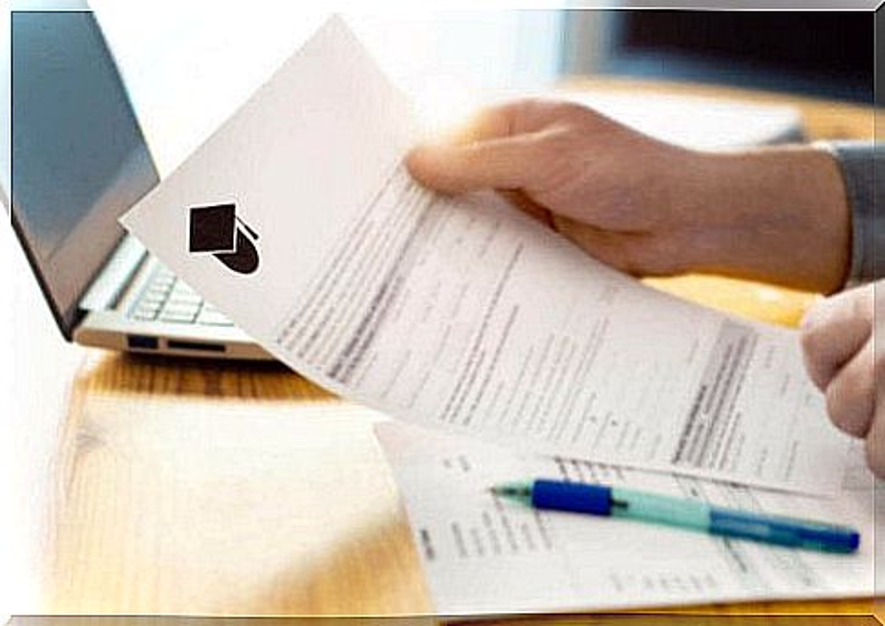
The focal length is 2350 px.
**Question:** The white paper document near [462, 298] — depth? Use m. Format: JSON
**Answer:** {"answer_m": 0.920}

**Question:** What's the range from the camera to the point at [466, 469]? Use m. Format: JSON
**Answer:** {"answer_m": 0.864}

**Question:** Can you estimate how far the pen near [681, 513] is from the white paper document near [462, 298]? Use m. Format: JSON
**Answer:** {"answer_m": 0.134}

